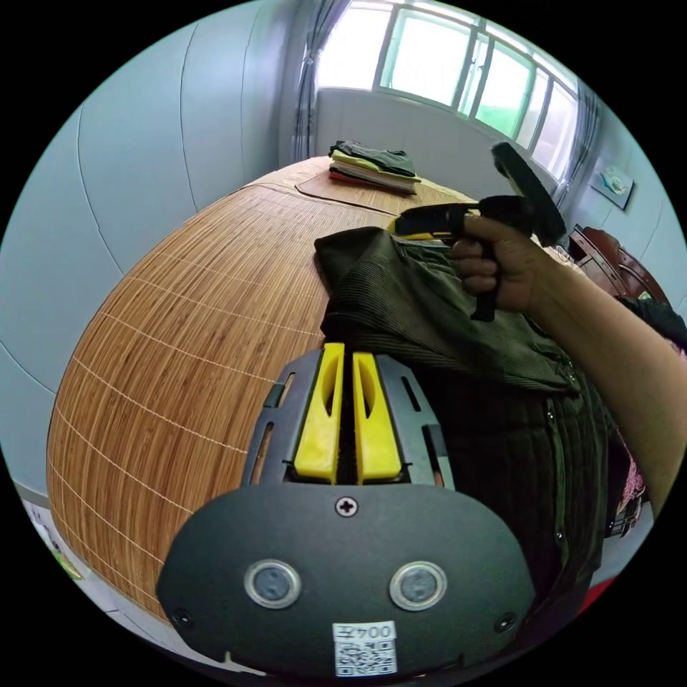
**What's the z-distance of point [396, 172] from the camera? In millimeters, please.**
540 mm.

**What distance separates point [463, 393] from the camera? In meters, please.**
0.189 m.

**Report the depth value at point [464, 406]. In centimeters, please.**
18.2 cm.

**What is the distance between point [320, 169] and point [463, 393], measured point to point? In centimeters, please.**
87.2 cm.

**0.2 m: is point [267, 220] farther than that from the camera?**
Yes.

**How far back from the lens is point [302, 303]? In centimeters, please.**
23.7 cm.

